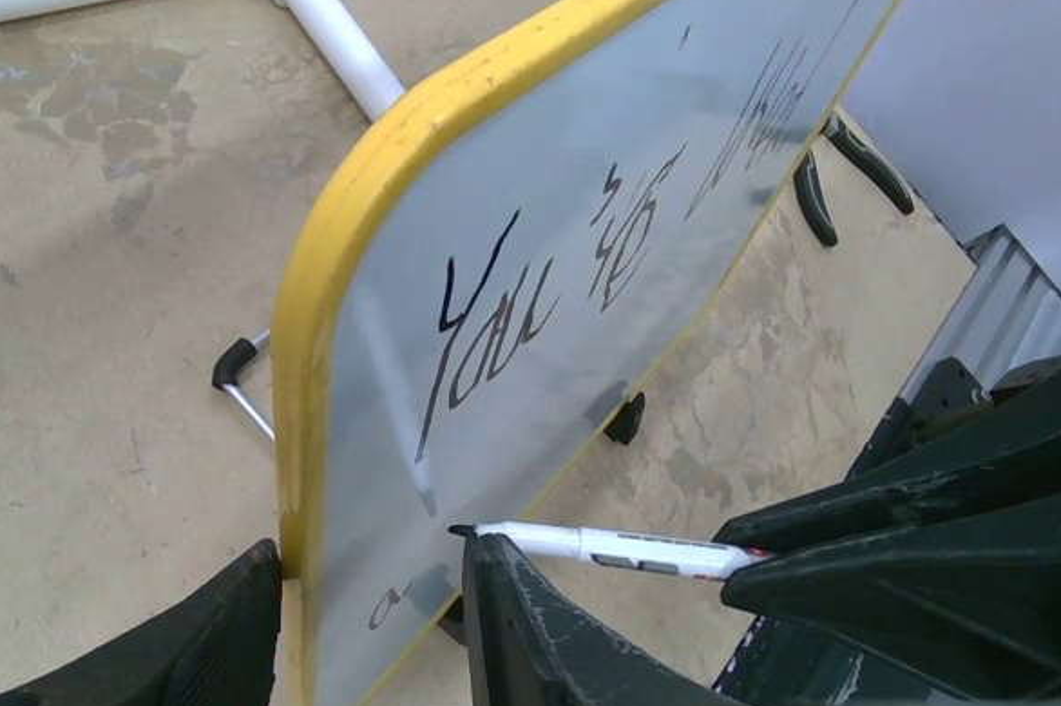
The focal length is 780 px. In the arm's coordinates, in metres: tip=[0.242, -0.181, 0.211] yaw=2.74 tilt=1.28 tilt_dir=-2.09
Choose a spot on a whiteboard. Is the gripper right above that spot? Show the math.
Whiteboard: pixel (540, 209)
Spot straight below the gripper: (360, 565)
Error right in the image ≈ 0.009 m
Error up in the image ≈ 0.044 m
Image right, in the arm's axes = (cos(yaw), sin(yaw)) = (cos(2.74), sin(2.74)) = (-0.920, 0.391)
Image up, in the arm's axes = (-sin(yaw), cos(yaw)) = (-0.391, -0.920)
Move = error right · image right + error up · image up = 0.009 · (-0.920, 0.391) + 0.044 · (-0.391, -0.920) = (-0.025, -0.037) m
Target = tip + move = (0.242, -0.181) + (-0.025, -0.037) = (0.217, -0.218) m
Length of the move = √((-0.025)² + (-0.037)²) = 0.045 m
Lined up (within 0.02 m)? 0.045 ≥ 0.02, so no
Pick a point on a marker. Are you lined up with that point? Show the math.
Marker: pixel (667, 556)
Spot straight below the gripper: (360, 565)
Error right in the image ≈ 0.091 m
Error up in the image ≈ 0.013 m
Image right, in the arm's axes = (cos(yaw), sin(yaw)) = (cos(2.74), sin(2.74)) = (-0.920, 0.391)
Image up, in the arm's axes = (-sin(yaw), cos(yaw)) = (-0.391, -0.920)
Move = error right · image right + error up · image up = 0.091 · (-0.920, 0.391) + 0.013 · (-0.391, -0.920) = (-0.089, 0.024) m
Target = tip + move = (0.242, -0.181) + (-0.089, 0.024) = (0.153, -0.157) m
Length of the move = √((-0.089)² + 0.024²) = 0.092 m
Lined up (within 0.02 m)? 0.092 ≥ 0.02, so no
